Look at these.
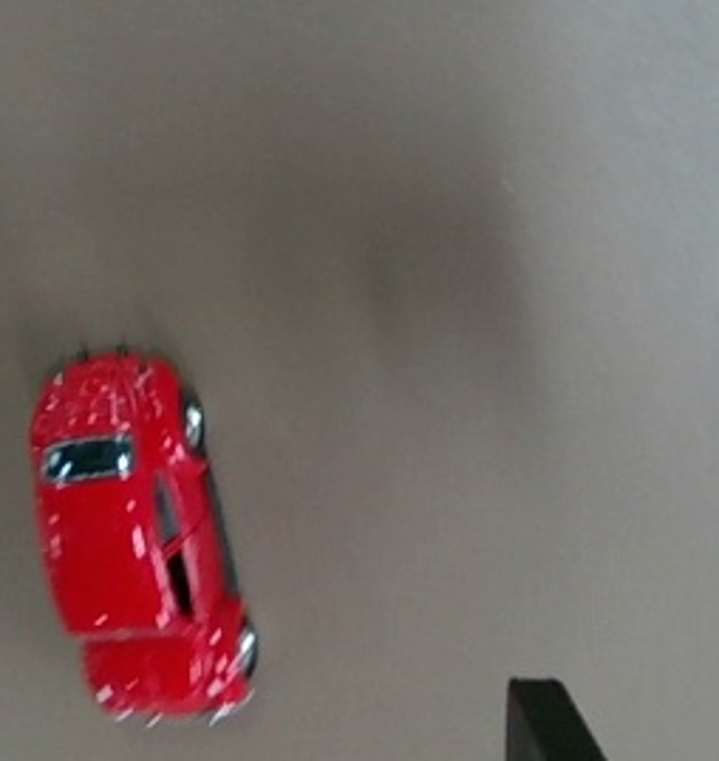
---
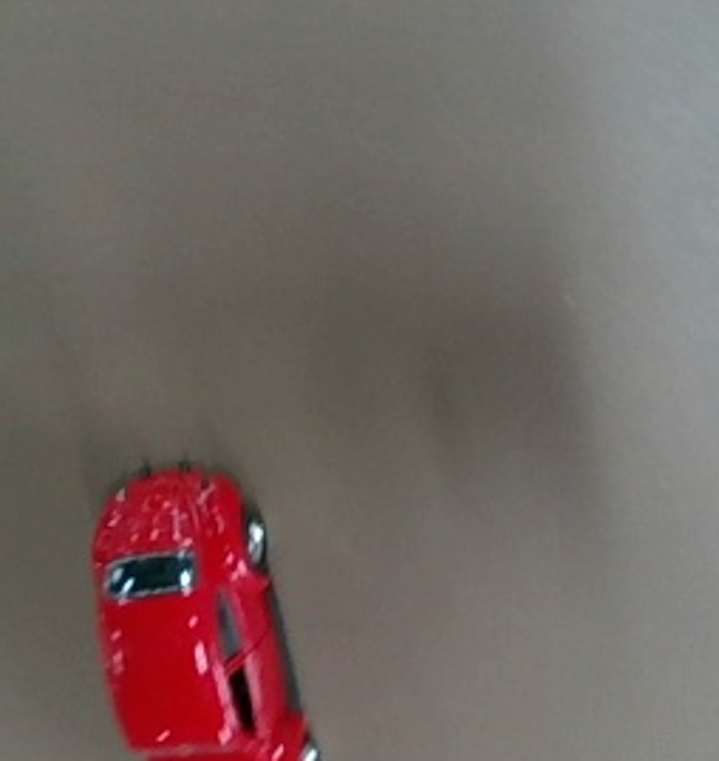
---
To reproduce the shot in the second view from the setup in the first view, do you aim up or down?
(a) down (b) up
b

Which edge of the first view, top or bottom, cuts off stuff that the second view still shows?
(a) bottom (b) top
b

